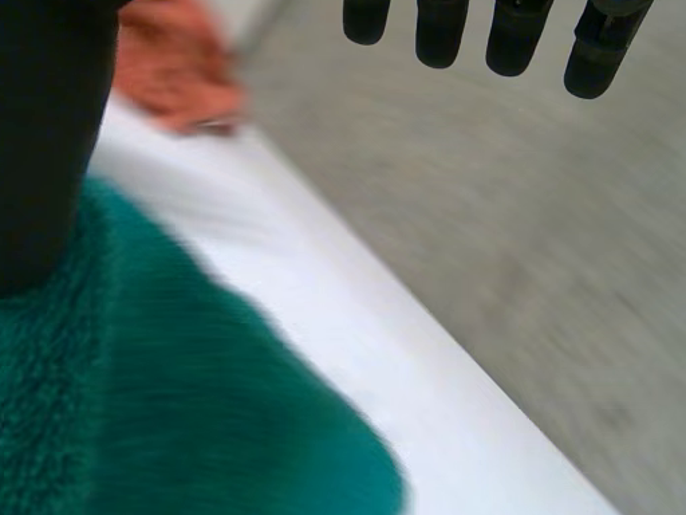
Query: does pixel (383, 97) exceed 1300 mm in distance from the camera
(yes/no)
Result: No
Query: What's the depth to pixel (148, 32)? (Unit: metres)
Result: 0.52 m
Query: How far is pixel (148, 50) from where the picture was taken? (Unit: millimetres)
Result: 521 mm
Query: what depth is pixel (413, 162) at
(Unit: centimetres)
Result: 74 cm
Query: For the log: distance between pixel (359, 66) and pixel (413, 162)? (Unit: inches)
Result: 8 in
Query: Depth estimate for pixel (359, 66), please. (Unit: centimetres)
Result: 81 cm
